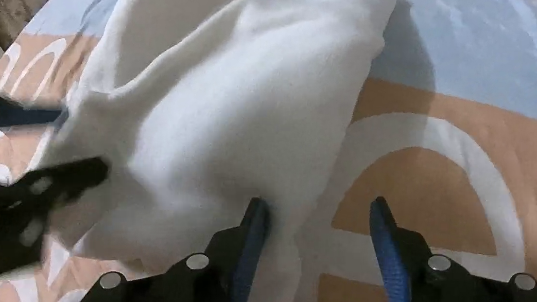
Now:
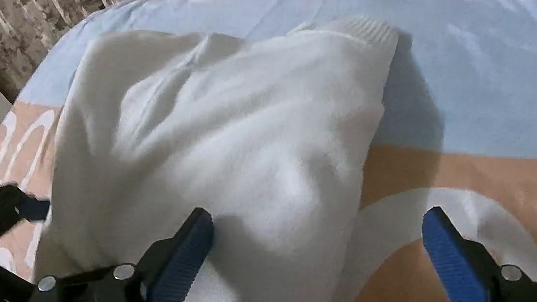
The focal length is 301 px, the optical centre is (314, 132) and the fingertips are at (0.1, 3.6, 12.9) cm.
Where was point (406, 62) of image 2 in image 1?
[399, 21]
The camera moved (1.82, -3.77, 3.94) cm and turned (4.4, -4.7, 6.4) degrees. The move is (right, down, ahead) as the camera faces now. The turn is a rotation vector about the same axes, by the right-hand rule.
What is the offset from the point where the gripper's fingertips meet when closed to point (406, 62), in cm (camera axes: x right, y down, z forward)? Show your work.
Same point in image 1: (399, 21)
Lens distortion: too large to triangulate
Estimated depth ~ 21.9 cm
Right of the camera ~ 7.1 cm
Down from the camera ~ -5.3 cm
Offset = (right, down, depth) - fingertips = (7.1, -5.3, 21.9) - (0.1, 3.6, 12.9) = (7.0, -8.9, 9.0) cm
Between the fingers? no
